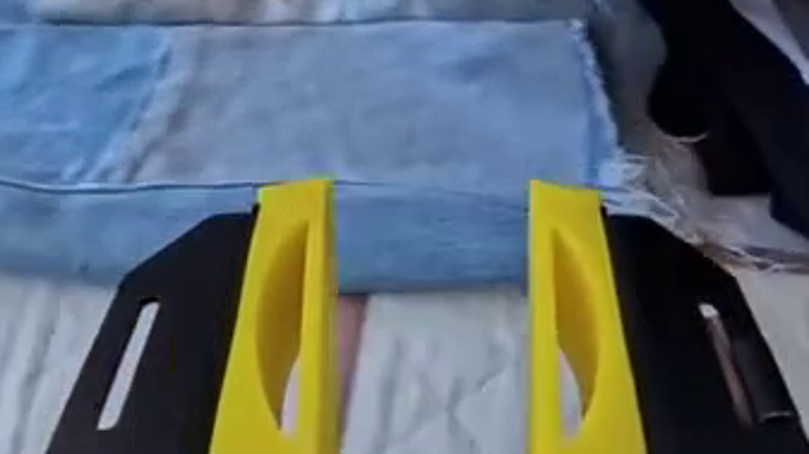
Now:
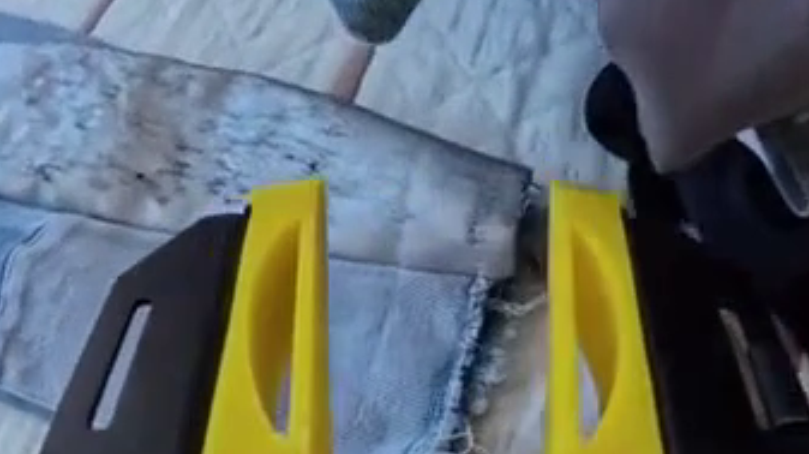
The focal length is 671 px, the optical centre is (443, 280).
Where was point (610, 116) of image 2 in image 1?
[677, 102]
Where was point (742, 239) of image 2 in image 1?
out of view
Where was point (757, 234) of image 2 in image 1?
out of view
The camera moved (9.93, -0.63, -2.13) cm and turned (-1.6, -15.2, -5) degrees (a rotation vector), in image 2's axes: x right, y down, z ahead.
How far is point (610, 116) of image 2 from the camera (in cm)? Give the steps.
In image 1: (677, 102)
Lens distortion: too large to triangulate
Depth by eye ≈ 22.9 cm
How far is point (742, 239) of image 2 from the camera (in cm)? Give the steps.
In image 1: out of view, so can't triangulate
Depth by eye ≈ 17.3 cm
